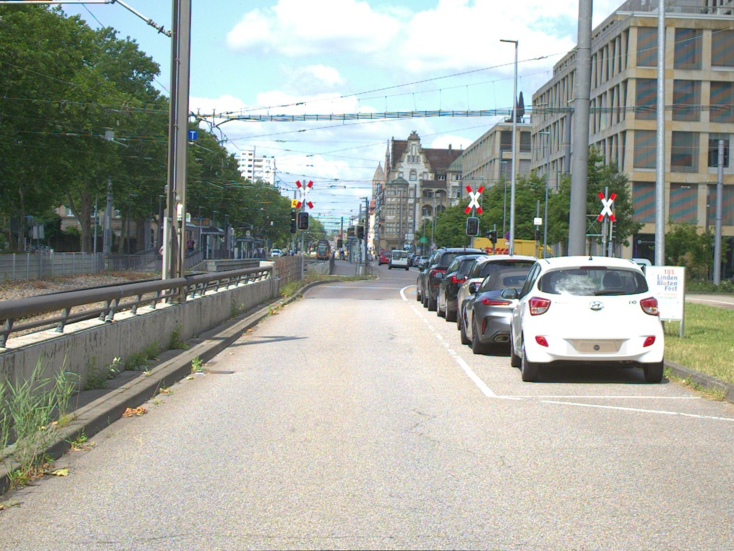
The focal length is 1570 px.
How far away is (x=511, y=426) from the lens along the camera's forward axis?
14127mm

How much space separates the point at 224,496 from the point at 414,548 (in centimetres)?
202

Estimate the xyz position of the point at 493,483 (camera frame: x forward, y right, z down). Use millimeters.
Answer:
(10626, 853, 1392)

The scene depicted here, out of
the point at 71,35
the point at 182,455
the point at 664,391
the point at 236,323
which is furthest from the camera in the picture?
the point at 71,35

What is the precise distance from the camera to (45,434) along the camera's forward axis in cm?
1047

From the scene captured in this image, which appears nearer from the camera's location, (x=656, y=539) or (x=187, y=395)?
(x=656, y=539)

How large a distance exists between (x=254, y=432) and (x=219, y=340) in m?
11.6

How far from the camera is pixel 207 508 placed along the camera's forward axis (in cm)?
955

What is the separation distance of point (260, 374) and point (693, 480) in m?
10.0

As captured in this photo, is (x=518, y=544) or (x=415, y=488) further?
(x=415, y=488)

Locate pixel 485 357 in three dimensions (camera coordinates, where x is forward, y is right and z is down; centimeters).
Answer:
(2332, 175, 121)

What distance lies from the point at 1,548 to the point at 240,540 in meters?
1.25

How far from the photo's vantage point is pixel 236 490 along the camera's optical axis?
1014cm

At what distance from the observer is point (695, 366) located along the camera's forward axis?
19.8 metres

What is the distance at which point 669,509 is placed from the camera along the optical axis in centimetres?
960

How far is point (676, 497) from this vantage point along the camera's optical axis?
33.0ft

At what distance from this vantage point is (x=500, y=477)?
10964 millimetres

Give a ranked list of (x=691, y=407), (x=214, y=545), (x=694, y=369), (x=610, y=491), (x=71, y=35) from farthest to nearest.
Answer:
(x=71, y=35)
(x=694, y=369)
(x=691, y=407)
(x=610, y=491)
(x=214, y=545)

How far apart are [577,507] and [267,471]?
2.46 metres

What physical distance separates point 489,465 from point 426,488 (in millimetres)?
1222

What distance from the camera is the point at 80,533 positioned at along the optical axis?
28.5ft

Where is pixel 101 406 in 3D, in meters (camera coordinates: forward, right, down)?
(14.26, -2.41, 1.18)

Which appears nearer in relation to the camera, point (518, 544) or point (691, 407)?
point (518, 544)
